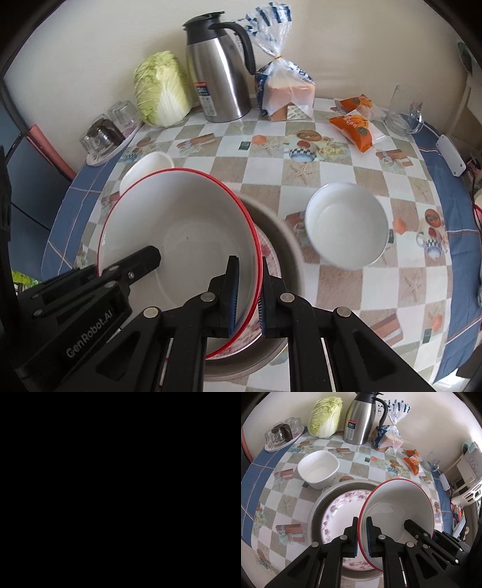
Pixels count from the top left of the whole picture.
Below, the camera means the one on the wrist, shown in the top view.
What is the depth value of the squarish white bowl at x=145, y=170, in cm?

31.5

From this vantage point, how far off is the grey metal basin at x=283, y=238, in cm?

19.4

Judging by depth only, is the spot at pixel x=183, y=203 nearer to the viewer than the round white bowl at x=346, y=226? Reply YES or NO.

YES.

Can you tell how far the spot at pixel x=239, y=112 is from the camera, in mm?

397

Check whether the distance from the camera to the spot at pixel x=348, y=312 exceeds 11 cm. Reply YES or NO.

NO.

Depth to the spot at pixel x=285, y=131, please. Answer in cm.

35.6

